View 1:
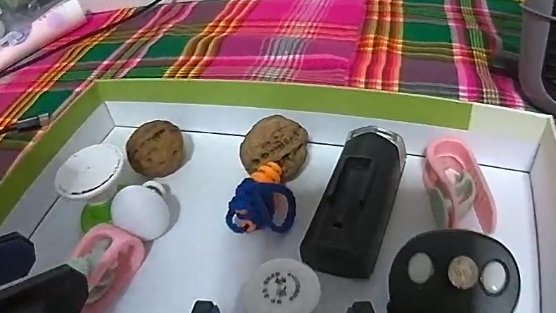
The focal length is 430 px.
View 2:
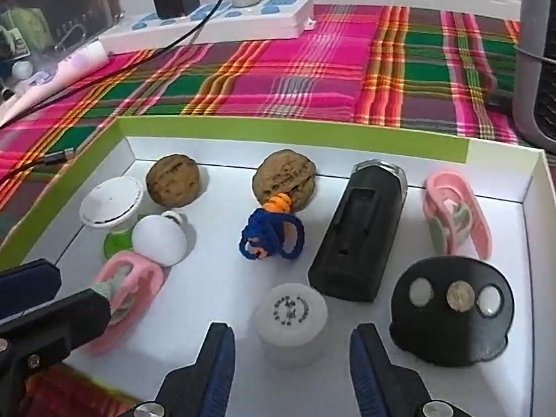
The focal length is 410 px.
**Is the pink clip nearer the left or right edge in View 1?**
left

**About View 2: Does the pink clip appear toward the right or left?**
left

